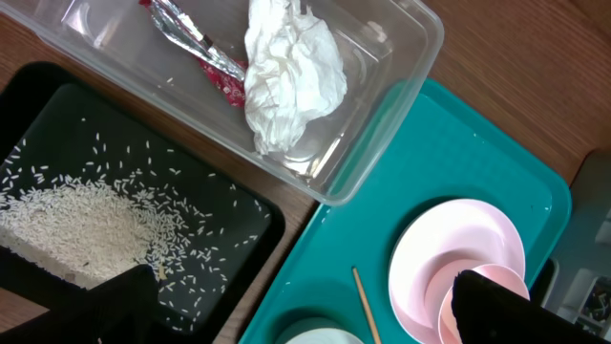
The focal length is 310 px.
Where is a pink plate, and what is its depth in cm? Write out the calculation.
Pixel: (463, 230)
Edges: (392, 307), (508, 217)
Apparent size = √((508 - 392)² + (307 - 217)²) = 147 px
Actual size ≈ 18.4 cm
Depth = focal length · actual size / apparent size = 310 · 18.4 / 147 = 38.8 cm
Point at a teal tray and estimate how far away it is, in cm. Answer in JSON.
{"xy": [451, 159], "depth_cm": 38.6}
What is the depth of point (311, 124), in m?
0.34
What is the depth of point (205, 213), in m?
0.33
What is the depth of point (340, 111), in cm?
35.0
